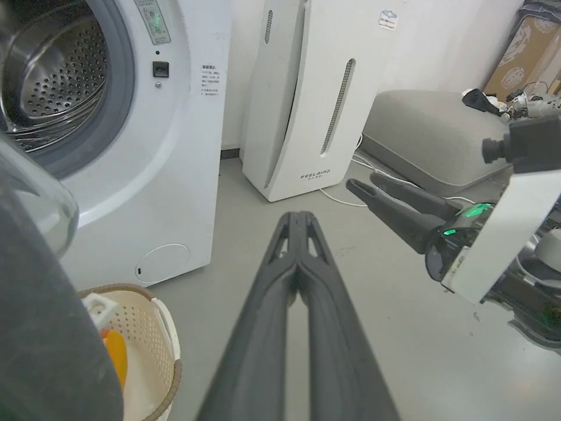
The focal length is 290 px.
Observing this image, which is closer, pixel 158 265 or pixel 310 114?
pixel 158 265

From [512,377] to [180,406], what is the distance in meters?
0.758

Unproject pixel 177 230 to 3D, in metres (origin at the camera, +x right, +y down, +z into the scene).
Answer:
(-0.211, 0.040, 0.601)

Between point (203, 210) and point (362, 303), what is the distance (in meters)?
0.469

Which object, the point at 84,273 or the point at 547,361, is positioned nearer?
the point at 84,273

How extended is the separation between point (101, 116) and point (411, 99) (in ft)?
4.149

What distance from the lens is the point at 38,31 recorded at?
0.578 meters

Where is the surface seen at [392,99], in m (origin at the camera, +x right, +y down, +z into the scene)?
(0.505, -0.508, 1.247)

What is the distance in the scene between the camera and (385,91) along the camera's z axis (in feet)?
4.350

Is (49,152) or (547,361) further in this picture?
(547,361)

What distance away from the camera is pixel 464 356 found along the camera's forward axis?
674 millimetres

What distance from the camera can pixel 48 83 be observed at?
25.25 inches

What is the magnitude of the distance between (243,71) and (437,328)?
3.339 ft

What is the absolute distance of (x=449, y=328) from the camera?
73.0 centimetres

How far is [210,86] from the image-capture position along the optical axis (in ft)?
1.481

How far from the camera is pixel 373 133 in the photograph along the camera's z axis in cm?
137.0

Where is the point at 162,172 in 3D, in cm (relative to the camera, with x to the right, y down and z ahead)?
(-20.1, -6.4, 50.0)

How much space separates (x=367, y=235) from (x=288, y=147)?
0.405 m

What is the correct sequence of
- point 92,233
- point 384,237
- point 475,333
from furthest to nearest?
point 384,237 → point 475,333 → point 92,233

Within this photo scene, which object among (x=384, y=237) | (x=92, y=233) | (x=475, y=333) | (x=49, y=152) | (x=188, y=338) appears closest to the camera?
(x=49, y=152)

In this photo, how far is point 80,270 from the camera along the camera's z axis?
0.532 meters

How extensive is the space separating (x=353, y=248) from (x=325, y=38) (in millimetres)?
608

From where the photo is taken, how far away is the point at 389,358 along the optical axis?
63.9 cm
